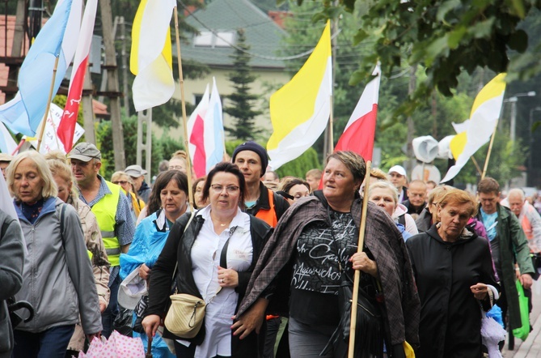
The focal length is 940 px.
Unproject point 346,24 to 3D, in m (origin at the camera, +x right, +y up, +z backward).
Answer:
(4.54, 9.20, -56.09)

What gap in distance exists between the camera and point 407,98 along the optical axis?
2992 millimetres

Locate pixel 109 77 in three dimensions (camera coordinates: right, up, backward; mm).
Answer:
(-2900, 1829, -16922)

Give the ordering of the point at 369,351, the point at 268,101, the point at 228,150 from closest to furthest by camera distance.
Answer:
the point at 369,351 → the point at 228,150 → the point at 268,101

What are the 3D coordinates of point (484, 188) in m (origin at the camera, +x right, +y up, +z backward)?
(2.26, -0.10, -9.92)

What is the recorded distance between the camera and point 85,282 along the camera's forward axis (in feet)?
18.3

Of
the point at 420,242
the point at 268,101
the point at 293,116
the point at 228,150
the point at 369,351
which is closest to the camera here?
the point at 369,351

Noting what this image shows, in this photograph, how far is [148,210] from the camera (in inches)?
297

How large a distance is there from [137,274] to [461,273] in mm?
2261

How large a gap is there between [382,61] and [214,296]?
289 centimetres

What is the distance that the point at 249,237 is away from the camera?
5.78 m

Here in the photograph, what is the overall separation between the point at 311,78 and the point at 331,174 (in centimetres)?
403

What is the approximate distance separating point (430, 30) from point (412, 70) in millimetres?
31627

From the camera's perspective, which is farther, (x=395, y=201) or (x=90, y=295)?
(x=395, y=201)

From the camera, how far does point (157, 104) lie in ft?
26.5

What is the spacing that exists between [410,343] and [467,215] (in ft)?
3.99

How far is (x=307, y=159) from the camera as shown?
131ft

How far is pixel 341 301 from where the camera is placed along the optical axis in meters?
5.36

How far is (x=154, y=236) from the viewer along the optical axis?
6.81 meters

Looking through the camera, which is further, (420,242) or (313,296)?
(420,242)

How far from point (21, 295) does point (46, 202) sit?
22.3 inches

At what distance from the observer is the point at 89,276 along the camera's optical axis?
559 centimetres

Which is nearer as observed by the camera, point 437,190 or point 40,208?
point 40,208
